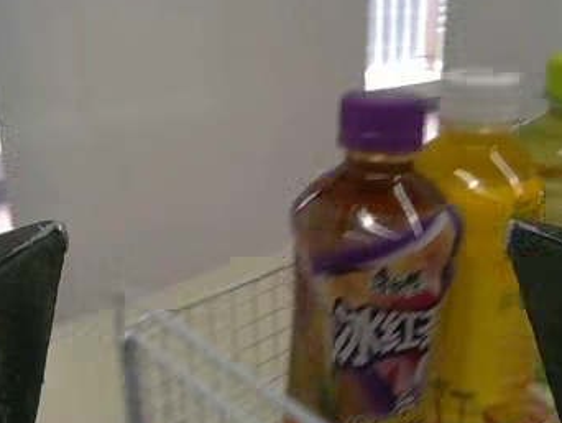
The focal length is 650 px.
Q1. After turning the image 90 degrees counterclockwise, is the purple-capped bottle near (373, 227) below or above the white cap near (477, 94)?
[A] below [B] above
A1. A

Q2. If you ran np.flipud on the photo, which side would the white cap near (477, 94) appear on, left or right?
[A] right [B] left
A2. A

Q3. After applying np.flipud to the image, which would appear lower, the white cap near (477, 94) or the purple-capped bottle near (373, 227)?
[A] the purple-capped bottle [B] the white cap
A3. B

